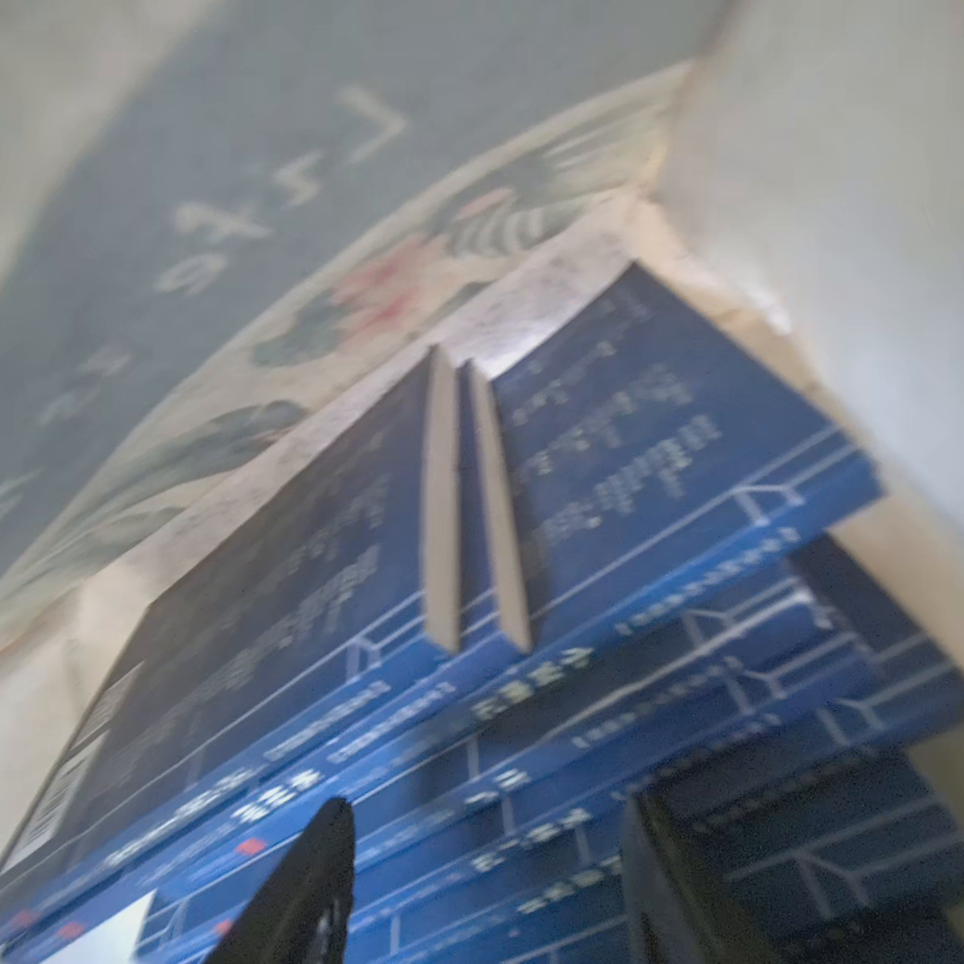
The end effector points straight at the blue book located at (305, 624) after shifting 43 millimeters left and 11 millimeters up.
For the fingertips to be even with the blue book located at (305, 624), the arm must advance 35 millimeters.
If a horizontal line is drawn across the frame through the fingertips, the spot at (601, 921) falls below it.
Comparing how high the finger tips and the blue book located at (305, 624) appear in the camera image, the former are lower.
